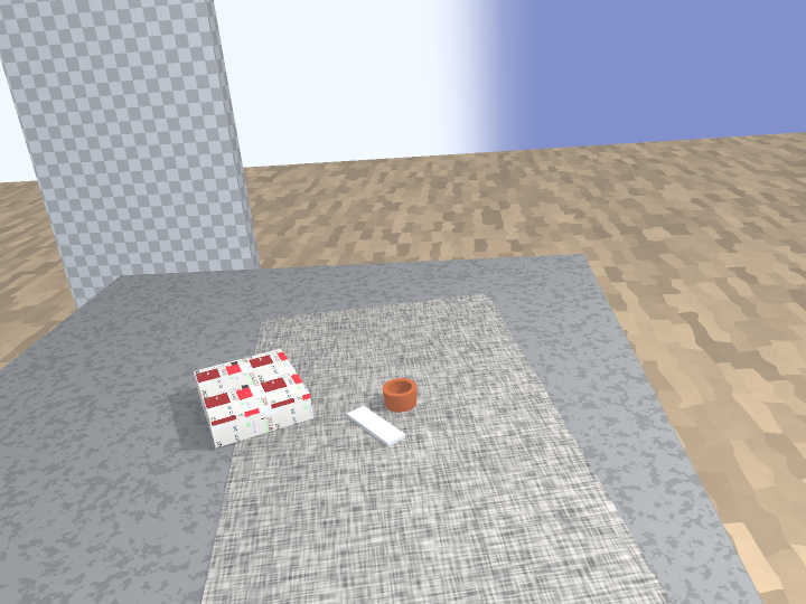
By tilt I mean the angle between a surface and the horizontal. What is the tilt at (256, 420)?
~90 degrees
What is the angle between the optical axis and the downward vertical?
~66 degrees
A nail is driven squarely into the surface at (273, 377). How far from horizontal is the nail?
~90 degrees
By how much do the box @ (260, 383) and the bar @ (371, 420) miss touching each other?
~1.3in
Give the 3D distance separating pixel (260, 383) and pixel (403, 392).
~5.5in
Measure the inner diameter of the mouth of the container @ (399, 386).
~0.9in
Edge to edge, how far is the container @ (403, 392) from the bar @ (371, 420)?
~0.6in
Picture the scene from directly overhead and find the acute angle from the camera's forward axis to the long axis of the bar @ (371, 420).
~36 degrees
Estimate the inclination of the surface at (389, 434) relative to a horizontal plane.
~1 degree
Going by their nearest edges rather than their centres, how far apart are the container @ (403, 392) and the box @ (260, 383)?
~2.7in
